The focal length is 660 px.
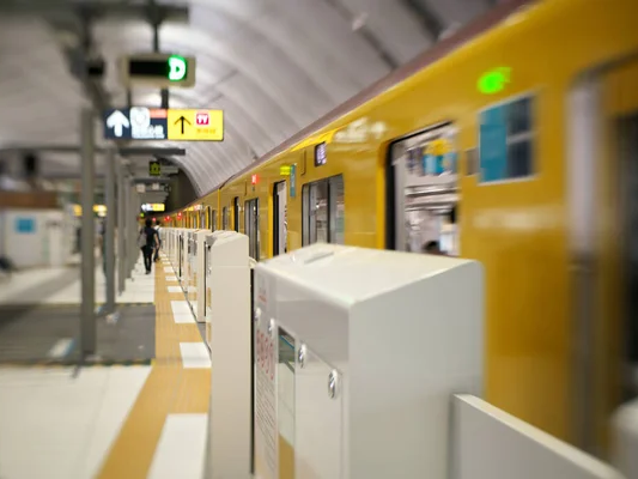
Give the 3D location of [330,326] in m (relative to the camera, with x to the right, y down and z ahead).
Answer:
(0.02, 0.17, 1.30)

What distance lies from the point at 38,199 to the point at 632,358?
11.4ft

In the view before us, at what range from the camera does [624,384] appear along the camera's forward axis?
1.80m

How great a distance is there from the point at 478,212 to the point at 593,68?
28.9 inches

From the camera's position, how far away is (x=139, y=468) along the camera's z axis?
13.2ft

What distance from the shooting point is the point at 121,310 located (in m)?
11.2

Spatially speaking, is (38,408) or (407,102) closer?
(407,102)

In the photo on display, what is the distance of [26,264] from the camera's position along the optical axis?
390 cm

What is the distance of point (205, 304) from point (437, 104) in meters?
5.87

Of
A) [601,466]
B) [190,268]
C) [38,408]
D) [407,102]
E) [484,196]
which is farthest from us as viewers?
[190,268]

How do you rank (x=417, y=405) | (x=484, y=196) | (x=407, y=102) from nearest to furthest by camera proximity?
1. (x=417, y=405)
2. (x=484, y=196)
3. (x=407, y=102)

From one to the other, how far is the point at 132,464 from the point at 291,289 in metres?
2.90

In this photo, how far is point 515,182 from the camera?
7.16 feet

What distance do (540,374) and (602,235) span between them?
48cm

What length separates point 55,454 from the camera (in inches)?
177

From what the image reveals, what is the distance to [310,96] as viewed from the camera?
10.3 metres

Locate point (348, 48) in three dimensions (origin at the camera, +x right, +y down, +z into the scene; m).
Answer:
(0.36, -2.31, 7.96)

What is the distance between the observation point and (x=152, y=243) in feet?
67.9

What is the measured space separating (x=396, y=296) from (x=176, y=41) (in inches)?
427

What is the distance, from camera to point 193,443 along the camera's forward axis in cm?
440

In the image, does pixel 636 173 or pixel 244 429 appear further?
pixel 244 429

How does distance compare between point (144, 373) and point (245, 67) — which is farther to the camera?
point (245, 67)

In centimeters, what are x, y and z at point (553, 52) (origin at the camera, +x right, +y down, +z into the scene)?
(71, -57, 200)
